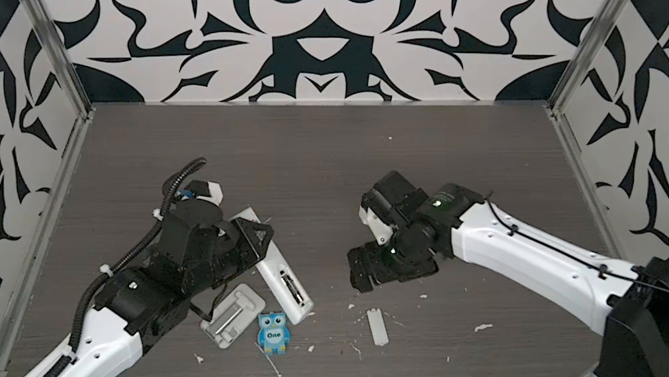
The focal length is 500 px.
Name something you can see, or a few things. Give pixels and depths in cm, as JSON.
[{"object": "blue owl toy", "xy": [274, 334], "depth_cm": 85.7}]
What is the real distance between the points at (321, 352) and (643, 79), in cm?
80.5
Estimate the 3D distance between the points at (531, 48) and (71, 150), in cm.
111.1
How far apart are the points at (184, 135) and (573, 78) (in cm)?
93.6
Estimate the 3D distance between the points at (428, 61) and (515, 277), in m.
0.729
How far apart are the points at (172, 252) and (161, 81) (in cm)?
74.0
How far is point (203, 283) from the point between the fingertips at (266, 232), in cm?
17.7
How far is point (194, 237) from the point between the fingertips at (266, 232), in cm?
21.6
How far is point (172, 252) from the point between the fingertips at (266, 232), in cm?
23.0
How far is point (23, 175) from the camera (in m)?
1.026
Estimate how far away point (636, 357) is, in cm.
43.8
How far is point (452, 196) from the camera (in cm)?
61.8
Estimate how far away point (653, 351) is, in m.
0.435
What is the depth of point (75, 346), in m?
0.491
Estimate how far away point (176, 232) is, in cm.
56.3
